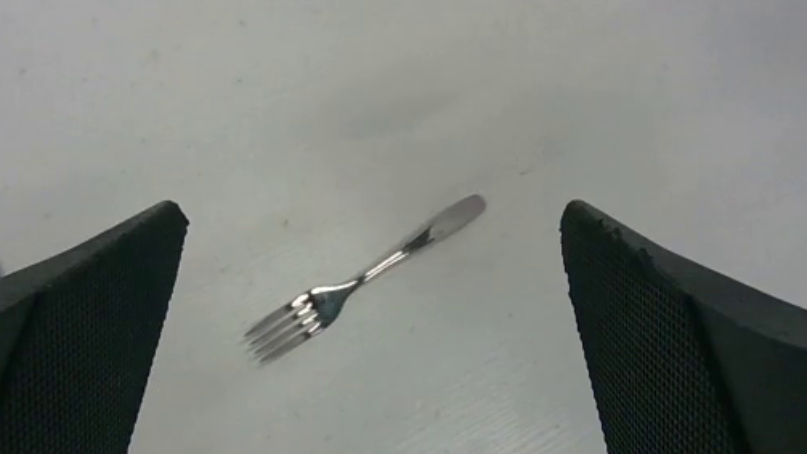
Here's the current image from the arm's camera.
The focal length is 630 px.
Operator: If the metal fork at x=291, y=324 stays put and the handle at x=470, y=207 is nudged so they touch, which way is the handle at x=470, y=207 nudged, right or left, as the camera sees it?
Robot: Left.
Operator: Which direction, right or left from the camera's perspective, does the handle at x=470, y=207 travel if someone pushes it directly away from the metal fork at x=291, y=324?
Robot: Right.
